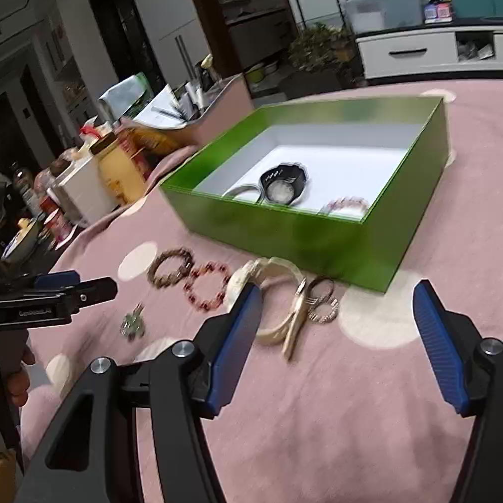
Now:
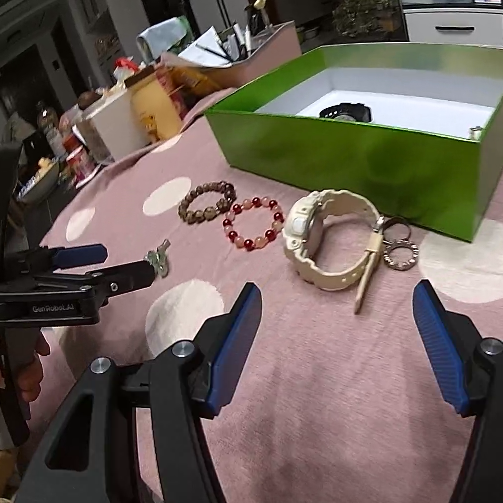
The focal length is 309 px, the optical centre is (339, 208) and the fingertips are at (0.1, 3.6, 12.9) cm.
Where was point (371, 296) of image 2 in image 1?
[299, 347]
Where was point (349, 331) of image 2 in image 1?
[282, 377]
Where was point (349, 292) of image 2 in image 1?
[280, 345]
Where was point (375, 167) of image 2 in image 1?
[298, 236]
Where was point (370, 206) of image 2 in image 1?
[295, 271]
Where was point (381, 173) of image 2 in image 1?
[304, 240]
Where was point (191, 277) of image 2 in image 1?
[162, 335]
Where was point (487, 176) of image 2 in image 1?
[400, 231]
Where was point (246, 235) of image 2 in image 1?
[203, 298]
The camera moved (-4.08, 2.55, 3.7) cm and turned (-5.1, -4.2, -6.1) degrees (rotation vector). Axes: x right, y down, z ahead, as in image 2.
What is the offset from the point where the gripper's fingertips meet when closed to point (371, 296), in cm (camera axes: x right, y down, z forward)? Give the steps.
Match in image 1: (299, 347)
Lens distortion: too large to triangulate
Depth by eye ~ 17.6 cm
Right of the camera = (x - centre x) * depth / focal length = (371 - 339) * 17.6 / 309 = 1.8 cm
Down from the camera = (y - centre y) * depth / focal length = (296 - 208) * 17.6 / 309 = 5.0 cm
From the fingertips = (right, down, depth) - fingertips = (1.8, 5.0, 17.6) - (0.1, 3.6, 12.9) = (1.7, 1.4, 4.7) cm
Between the fingers? no
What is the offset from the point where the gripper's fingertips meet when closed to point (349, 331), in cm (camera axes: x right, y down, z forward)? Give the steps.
Match in image 1: (282, 377)
Lens distortion: too large to triangulate
Depth by eye ~ 16.1 cm
Right of the camera ~ 0.6 cm
Down from the camera ~ 6.8 cm
From the fingertips = (right, down, depth) - fingertips = (0.6, 6.8, 16.1) - (0.1, 3.6, 12.9) = (0.5, 3.2, 3.2) cm
Between the fingers? no
